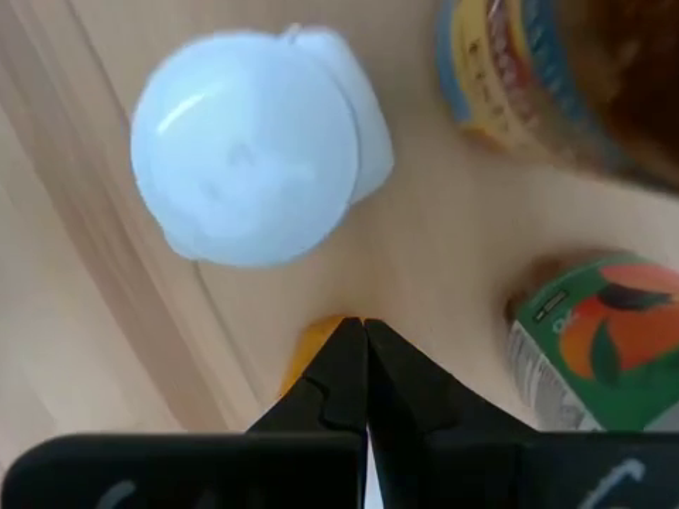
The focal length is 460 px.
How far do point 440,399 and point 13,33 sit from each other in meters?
0.231

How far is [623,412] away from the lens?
0.098 meters

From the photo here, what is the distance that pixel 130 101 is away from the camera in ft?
0.652

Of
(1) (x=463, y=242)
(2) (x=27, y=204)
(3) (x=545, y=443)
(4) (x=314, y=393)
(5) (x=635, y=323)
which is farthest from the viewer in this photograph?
(2) (x=27, y=204)

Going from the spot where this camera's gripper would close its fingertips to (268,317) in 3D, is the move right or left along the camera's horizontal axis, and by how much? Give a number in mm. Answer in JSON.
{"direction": "left", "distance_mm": 34}

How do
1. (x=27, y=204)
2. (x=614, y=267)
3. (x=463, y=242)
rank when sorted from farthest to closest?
(x=27, y=204) → (x=463, y=242) → (x=614, y=267)

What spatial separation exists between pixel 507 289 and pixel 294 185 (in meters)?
0.117

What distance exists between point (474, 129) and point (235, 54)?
0.084m

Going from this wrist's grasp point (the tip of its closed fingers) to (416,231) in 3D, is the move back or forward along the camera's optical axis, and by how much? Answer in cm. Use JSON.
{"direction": "forward", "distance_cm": 5.5}

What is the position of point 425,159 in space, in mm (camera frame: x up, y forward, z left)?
(32, 157, -29)

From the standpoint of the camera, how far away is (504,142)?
0.114 m

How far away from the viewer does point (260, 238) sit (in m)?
0.080

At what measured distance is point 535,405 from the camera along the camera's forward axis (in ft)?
0.446

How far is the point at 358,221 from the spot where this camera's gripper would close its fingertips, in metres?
0.062

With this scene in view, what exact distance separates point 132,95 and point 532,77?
0.180 meters

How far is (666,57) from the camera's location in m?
0.051

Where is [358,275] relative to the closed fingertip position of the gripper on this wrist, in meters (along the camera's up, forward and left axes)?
(0.011, 0.060, 0.000)

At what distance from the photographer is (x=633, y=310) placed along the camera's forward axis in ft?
0.384

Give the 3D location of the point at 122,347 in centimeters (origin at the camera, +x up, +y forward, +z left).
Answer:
(-4.8, 23.4, 11.3)

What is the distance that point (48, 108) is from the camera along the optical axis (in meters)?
0.201

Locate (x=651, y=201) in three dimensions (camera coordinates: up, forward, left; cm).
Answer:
(1.8, 15.8, -10.6)

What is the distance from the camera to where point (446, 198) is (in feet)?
0.526

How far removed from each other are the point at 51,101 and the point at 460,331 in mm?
201

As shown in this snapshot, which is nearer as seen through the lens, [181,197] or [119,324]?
[181,197]

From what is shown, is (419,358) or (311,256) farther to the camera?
(311,256)

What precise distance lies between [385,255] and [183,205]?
9.9 centimetres

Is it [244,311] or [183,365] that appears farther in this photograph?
[183,365]
